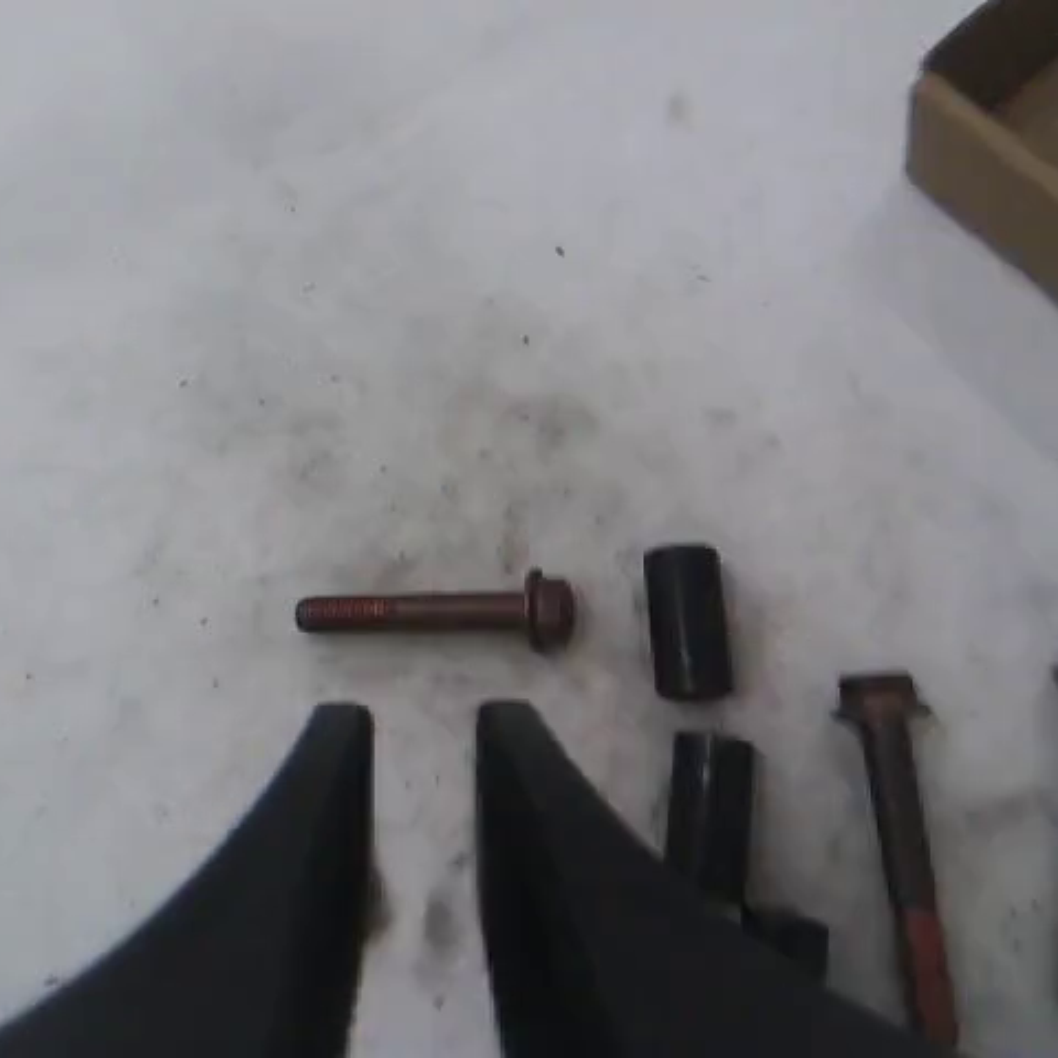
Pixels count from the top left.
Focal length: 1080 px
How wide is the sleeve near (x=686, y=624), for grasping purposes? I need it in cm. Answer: 1.8 cm.
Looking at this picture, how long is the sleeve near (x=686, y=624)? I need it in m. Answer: 0.039 m.
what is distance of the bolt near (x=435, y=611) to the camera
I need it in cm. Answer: 29.7 cm.
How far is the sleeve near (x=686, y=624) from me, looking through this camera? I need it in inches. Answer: 10.6 in.
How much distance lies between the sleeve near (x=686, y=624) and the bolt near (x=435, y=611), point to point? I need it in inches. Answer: 2.7 in.
